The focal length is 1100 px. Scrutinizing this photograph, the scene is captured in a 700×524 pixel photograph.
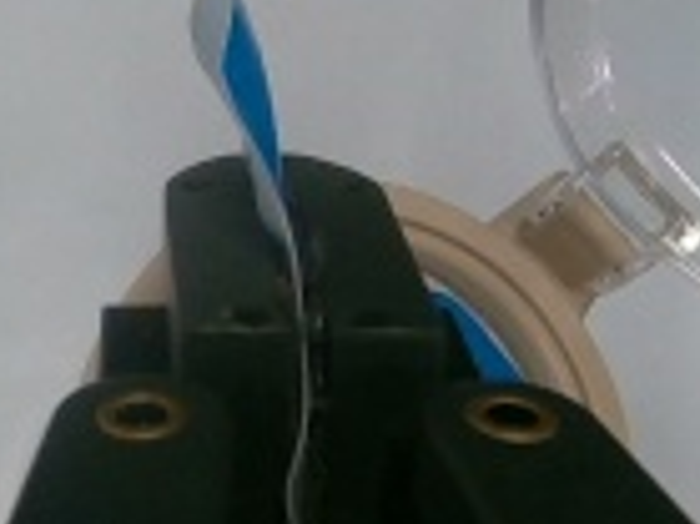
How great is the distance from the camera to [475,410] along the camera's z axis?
0.269 feet

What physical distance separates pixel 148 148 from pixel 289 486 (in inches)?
7.16

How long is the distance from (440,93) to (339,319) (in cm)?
21.7

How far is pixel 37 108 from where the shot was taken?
0.253 meters

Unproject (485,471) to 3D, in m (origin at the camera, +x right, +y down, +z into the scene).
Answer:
(0.009, 0.014, 0.075)

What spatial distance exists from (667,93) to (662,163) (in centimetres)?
17.5

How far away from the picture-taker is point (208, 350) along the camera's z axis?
87mm

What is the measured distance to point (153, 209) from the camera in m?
0.256

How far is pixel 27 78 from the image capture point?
10.02 inches

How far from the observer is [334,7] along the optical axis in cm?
29.7

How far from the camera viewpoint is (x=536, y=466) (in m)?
0.076

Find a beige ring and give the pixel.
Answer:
[521,289]

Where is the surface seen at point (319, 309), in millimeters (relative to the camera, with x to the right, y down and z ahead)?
(-3, 4, 92)

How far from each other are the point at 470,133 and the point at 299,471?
0.714 ft

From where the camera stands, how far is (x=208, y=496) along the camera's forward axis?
0.229 feet
